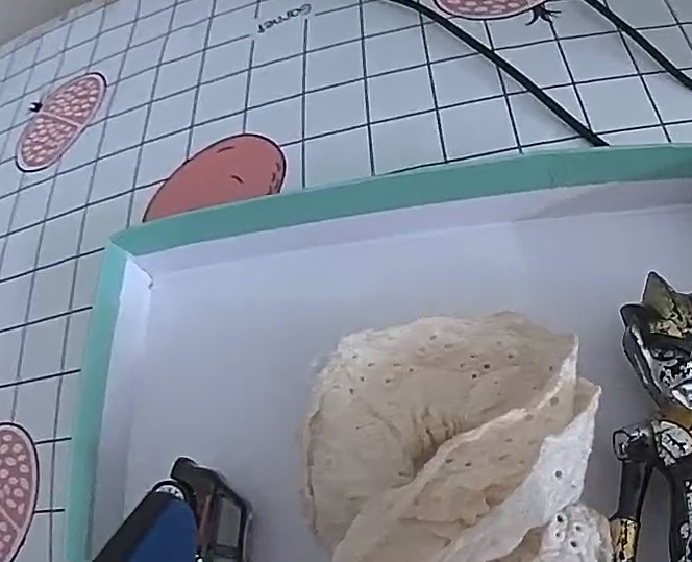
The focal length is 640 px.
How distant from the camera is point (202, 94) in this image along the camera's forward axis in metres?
0.31

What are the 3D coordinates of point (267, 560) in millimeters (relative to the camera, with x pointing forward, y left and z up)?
(190, 27, -88)

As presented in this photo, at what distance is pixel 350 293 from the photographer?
223mm

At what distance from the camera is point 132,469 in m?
0.22

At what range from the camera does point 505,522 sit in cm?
12.4

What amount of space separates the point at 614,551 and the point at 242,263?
0.17m

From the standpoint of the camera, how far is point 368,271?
0.737 feet

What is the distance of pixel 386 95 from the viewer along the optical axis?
0.27 m

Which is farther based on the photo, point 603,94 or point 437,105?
point 437,105

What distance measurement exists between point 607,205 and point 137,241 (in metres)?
0.17

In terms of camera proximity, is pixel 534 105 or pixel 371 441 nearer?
pixel 371 441

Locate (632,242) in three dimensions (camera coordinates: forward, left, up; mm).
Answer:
(199, -95, 14)

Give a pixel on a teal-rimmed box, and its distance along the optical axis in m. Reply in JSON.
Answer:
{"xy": [112, 306], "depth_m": 0.230}

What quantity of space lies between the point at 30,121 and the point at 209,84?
0.14 meters

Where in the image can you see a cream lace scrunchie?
[466, 514]

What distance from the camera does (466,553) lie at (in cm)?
12.2

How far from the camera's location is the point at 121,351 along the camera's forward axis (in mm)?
231

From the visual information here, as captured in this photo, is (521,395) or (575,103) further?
(575,103)

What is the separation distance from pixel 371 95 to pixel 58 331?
0.17 m
